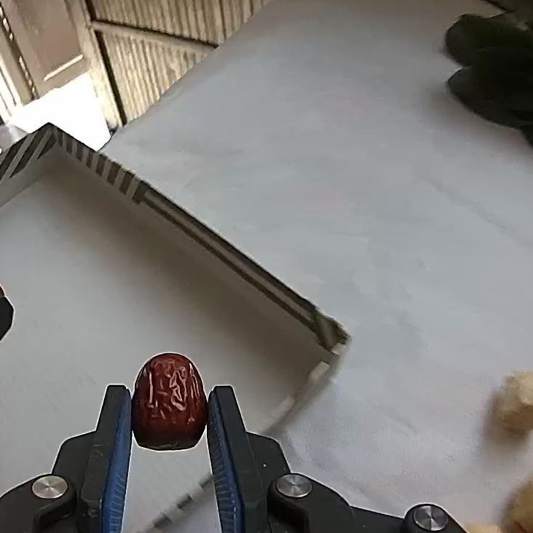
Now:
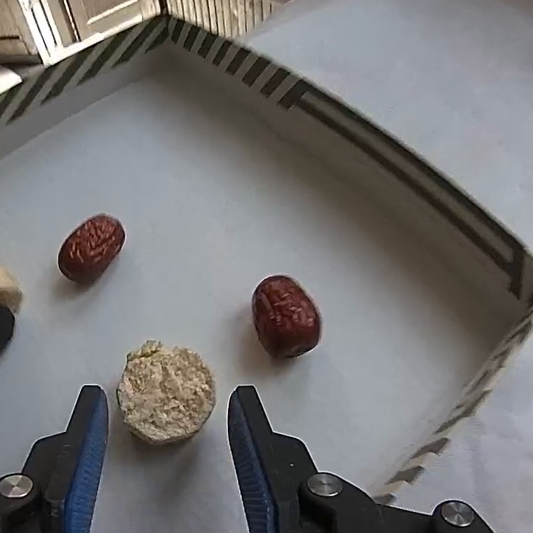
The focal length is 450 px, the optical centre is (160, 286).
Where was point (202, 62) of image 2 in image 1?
[80, 164]
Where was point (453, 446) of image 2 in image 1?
hidden
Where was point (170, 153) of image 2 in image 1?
[53, 248]
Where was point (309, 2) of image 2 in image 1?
[196, 76]
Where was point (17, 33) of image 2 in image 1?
out of view
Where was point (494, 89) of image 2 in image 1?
[359, 138]
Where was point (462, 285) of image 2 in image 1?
[281, 340]
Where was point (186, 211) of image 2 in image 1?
[60, 298]
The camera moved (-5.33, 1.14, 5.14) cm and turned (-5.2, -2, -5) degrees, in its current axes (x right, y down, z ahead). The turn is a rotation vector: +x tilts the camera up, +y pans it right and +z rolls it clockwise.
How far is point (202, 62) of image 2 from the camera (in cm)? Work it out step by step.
In image 1: (80, 164)
Lens distortion: too large to triangulate
Depth by eye: about 20.8 cm
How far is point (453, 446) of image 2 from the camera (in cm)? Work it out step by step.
In image 1: hidden, so can't triangulate
Depth by eye: about 11.8 cm
